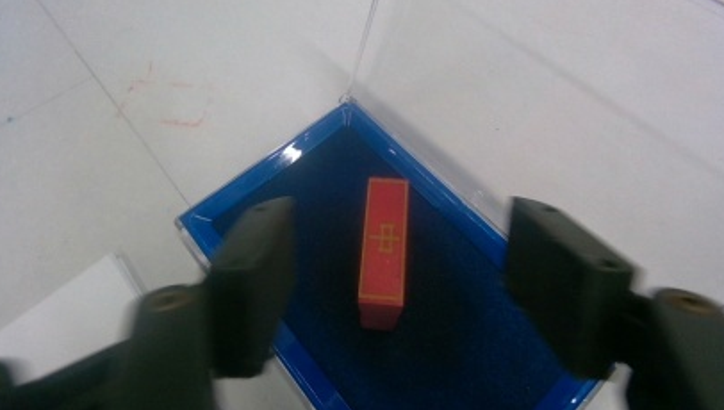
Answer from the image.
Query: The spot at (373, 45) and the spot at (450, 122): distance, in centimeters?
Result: About 6.1 centimeters
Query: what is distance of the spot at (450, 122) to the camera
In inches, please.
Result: About 7.0 inches
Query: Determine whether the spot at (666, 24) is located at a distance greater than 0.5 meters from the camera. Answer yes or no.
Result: No
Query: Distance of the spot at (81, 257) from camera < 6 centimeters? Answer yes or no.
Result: No
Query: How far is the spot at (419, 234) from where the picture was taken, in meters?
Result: About 0.138 meters
